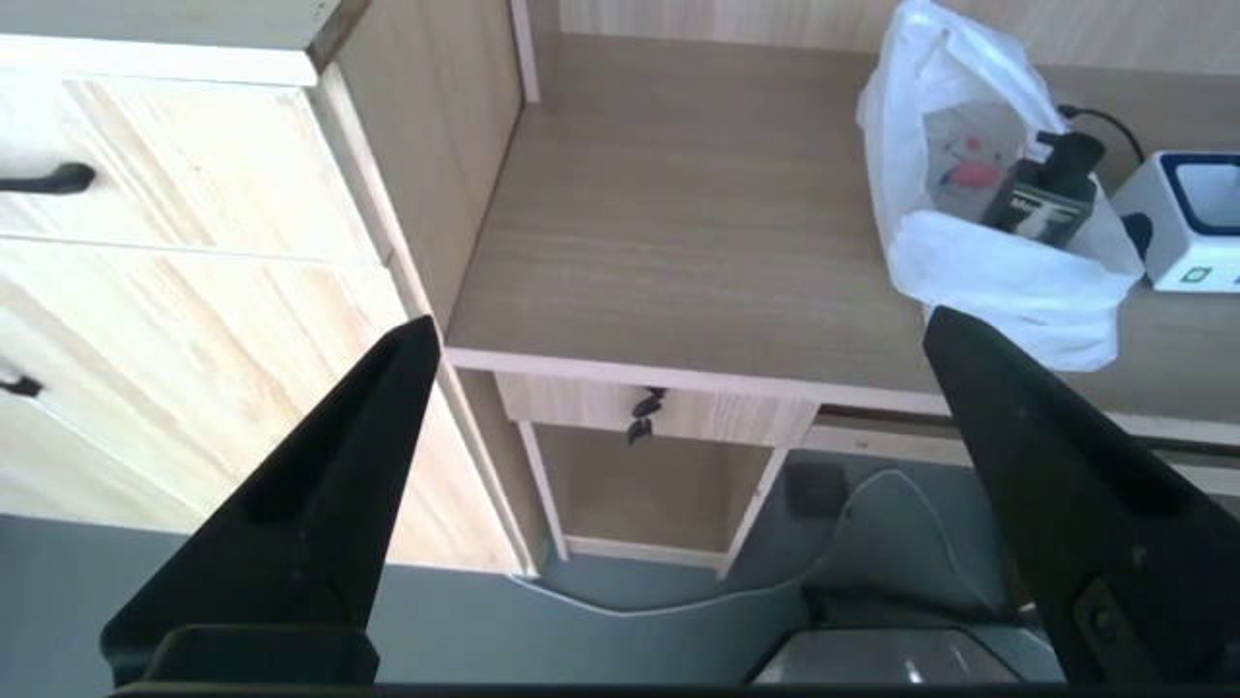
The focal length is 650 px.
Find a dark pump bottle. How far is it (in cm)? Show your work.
Position in the image: (1039, 210)
Edge pixels: (1014, 165), (1089, 213)
Size in the image = √((1089 − 1014)² + (213 − 165)²) = 89 px
True size ≈ 6.5 cm
Depth = focal length × true size ÷ size in the image = 650 × 6.5 ÷ 89 = 47.5 cm
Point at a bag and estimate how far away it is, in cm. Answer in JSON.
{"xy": [958, 107], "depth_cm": 61.3}
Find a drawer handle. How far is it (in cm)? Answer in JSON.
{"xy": [70, 177], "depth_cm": 37.5}
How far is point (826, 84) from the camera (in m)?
0.728
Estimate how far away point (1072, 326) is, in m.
0.446
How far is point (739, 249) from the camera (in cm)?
58.5
